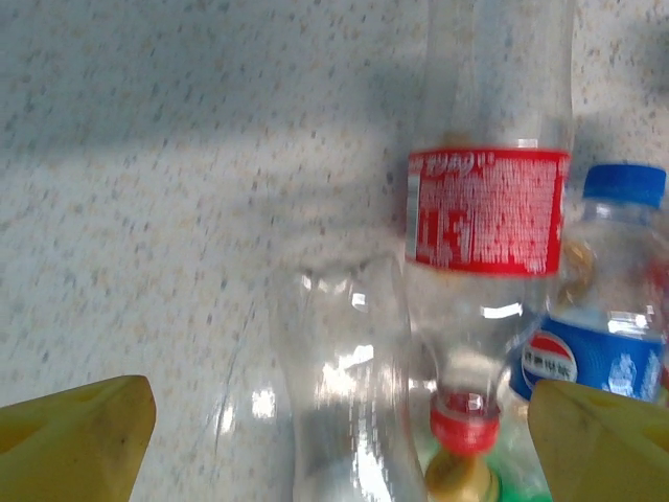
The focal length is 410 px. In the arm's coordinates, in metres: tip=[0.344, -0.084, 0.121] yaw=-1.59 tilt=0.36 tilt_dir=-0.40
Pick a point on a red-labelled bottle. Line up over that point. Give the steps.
Red-labelled bottle: pixel (486, 209)
Spot straight below the gripper: (310, 289)
Offset right in the picture ≈ 0.058 m
Offset up in the picture ≈ 0.042 m
Picture right, in the arm's axes = (cos(yaw), sin(yaw)) = (cos(-1.59), sin(-1.59)) = (-0.019, -1.000)
Picture up, in the arm's axes = (-sin(yaw), cos(yaw)) = (1.000, -0.019)
Move = offset right × picture right + offset up × picture up = 0.058 × (-0.019, -1.000) + 0.042 × (1.000, -0.019) = (0.041, -0.059) m
Target = tip + move = (0.344, -0.084) + (0.041, -0.059) = (0.385, -0.143) m
Length of the move = √(0.041² + (-0.059)²) = 0.072 m
Lined up before the move (within 0.02 m)? 0.072 ≥ 0.02, so no
